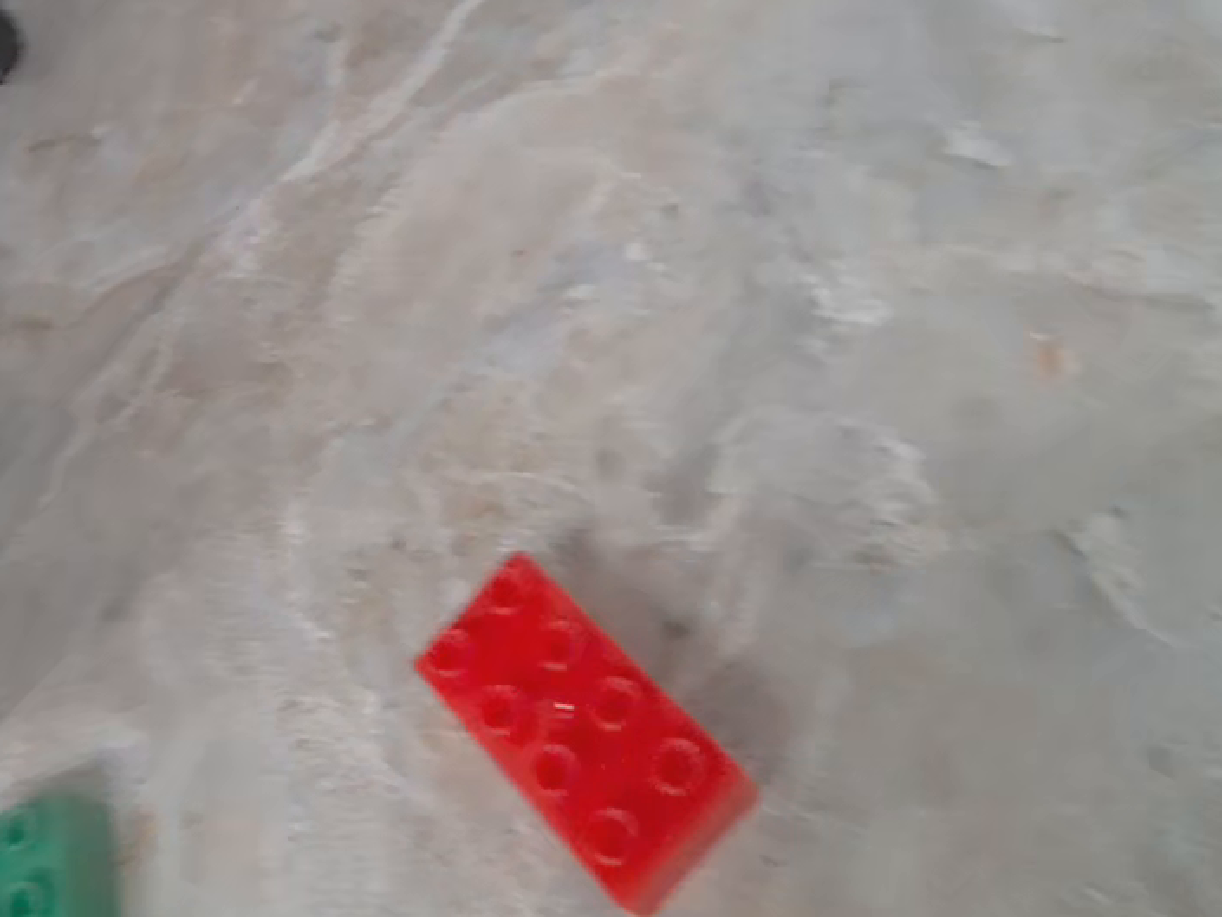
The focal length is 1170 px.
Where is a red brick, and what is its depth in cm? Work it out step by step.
Location: (588, 732)
Endpoints: (459, 615), (703, 859)
Size in pixels = √((703 − 459)² + (859 − 615)²) = 345 px
Real size ≈ 6.5 cm
Distance from the camera = focal length × real size ÷ size in pixels = 1170 × 6.5 ÷ 345 = 22.0 cm
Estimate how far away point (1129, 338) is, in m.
0.224
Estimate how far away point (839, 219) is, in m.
0.258
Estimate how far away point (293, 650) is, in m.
0.276
